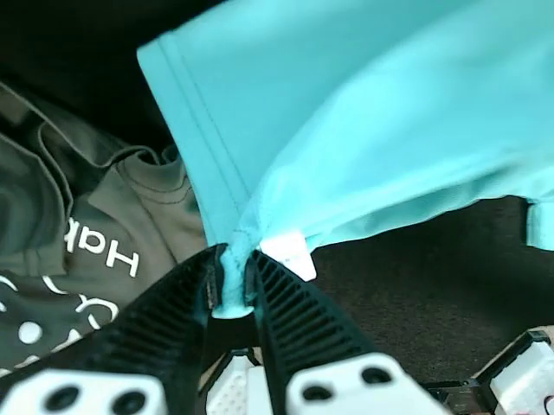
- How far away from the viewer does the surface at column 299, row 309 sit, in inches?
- Around 3.8 inches
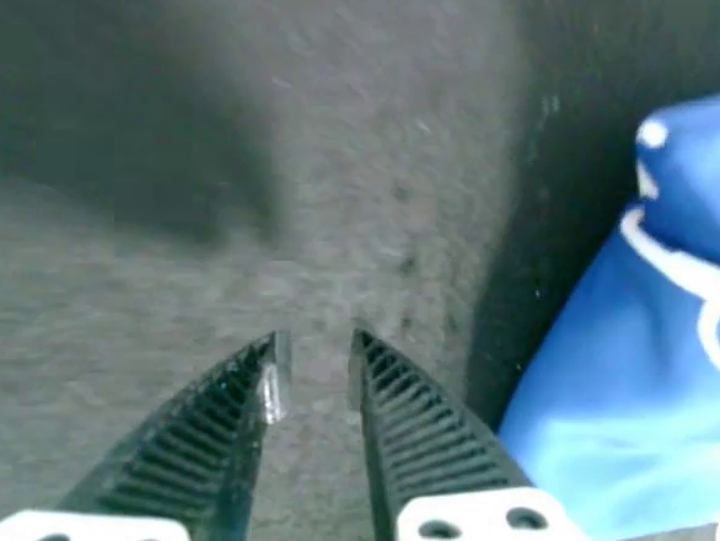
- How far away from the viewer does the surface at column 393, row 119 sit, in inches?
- Around 5.9 inches
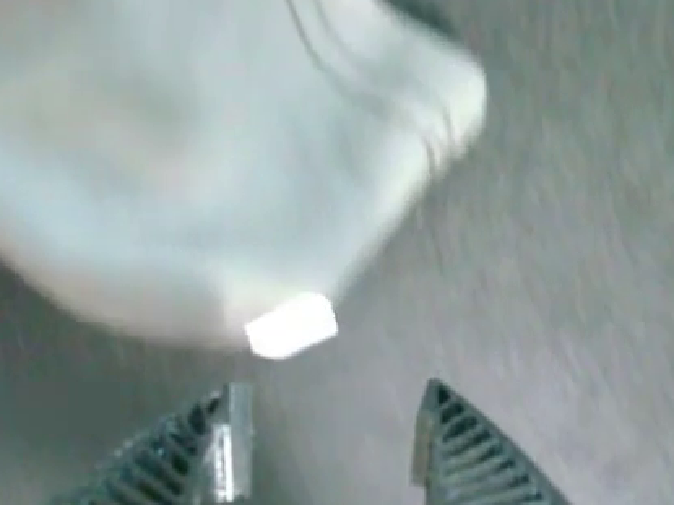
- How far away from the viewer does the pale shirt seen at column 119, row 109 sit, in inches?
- Around 6.5 inches
